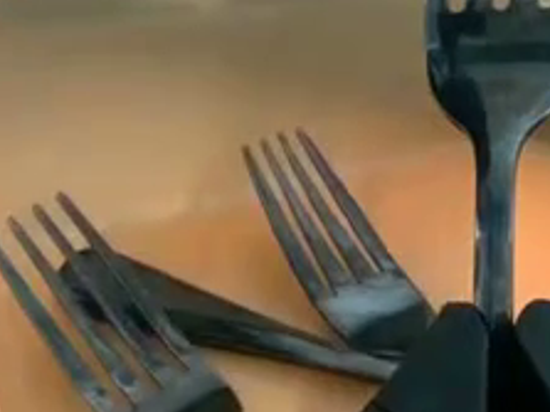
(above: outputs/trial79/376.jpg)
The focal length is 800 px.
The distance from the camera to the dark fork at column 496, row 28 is 11.9 cm.
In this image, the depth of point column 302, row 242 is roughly 25.4 cm.
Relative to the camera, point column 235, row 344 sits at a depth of 23.3 cm.
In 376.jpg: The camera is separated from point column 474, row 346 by 8.6 cm.
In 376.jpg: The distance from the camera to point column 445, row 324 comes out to 9.4 cm.
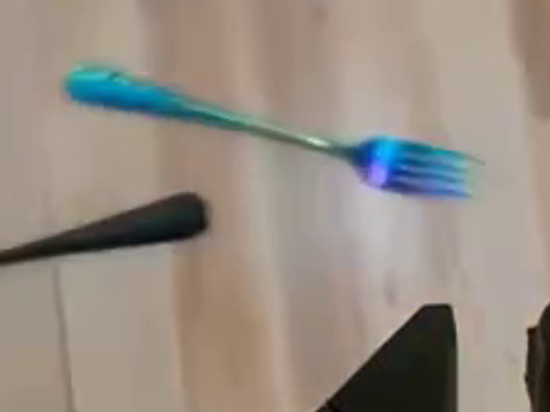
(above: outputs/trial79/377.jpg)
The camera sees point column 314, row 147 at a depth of 36.3 cm.
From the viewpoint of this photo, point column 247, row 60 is 36.4 cm away.
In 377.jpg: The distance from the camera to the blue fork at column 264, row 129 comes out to 36.1 cm.
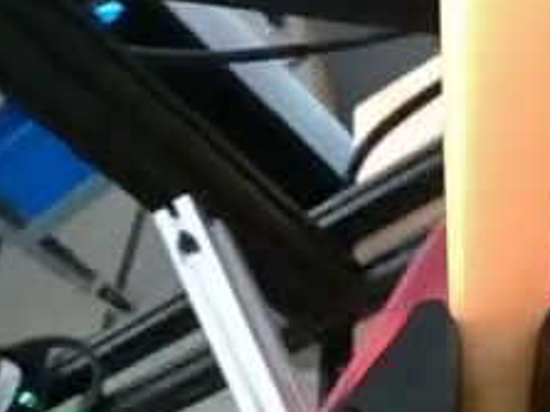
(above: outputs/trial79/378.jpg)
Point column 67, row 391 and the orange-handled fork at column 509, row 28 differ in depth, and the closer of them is the orange-handled fork at column 509, row 28.
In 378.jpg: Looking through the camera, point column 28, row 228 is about 221.8 cm away.
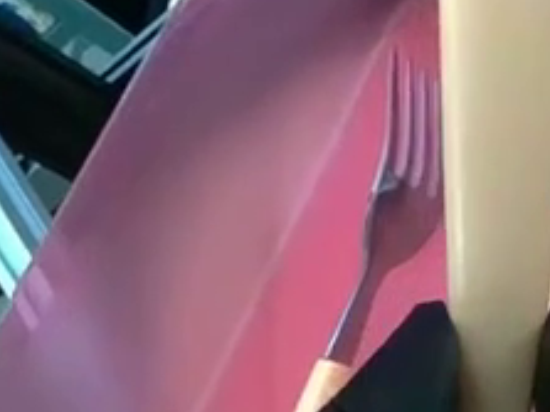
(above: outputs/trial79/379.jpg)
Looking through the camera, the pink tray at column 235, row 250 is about 26.9 cm away.
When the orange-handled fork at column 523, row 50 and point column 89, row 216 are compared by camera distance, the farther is point column 89, row 216.
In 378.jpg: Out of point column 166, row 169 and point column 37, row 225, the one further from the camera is point column 37, row 225.
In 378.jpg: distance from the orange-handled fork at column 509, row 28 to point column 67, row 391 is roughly 46.8 cm
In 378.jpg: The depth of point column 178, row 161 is 32.8 cm.
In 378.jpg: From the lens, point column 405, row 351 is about 8.6 cm away.
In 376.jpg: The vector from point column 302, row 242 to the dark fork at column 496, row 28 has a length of 14.3 cm.
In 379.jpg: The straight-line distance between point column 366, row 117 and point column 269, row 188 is 4.0 cm.
